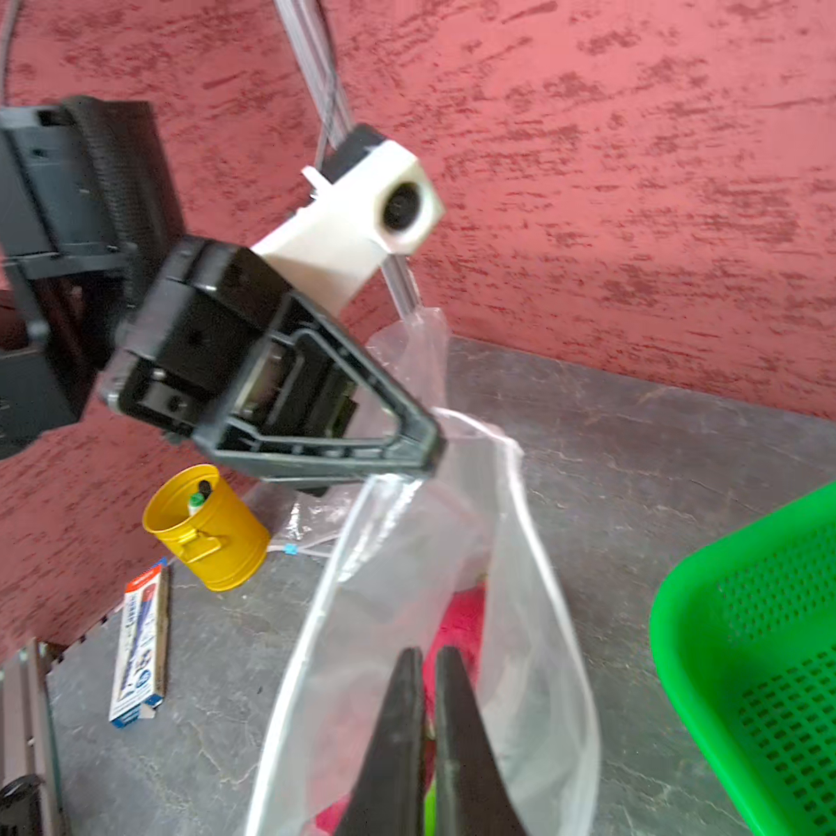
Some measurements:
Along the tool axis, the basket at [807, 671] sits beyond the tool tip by 6 in.
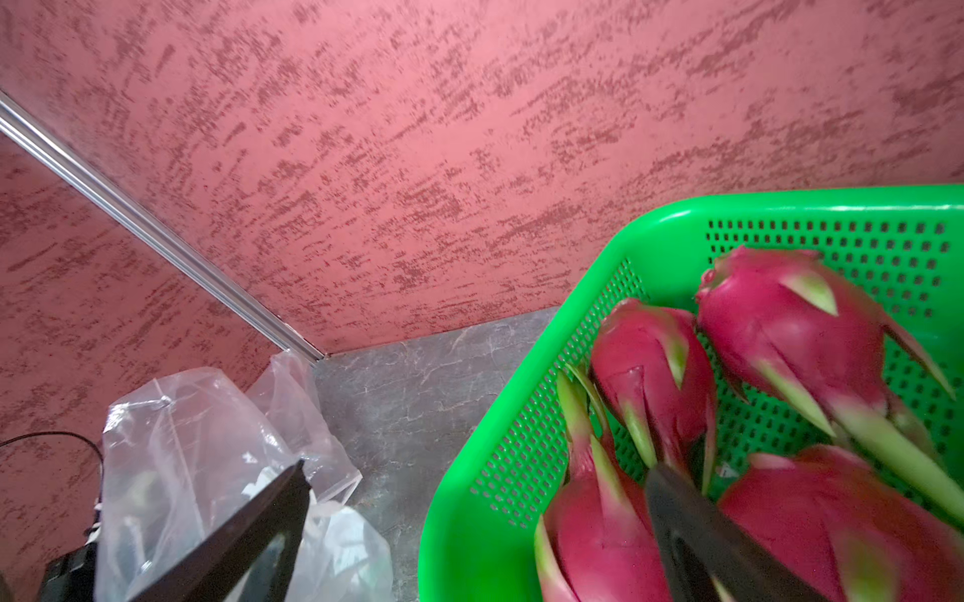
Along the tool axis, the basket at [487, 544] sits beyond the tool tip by 4 in.
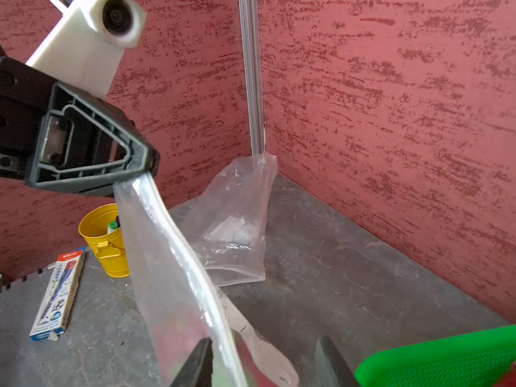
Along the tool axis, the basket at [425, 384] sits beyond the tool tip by 5 in.
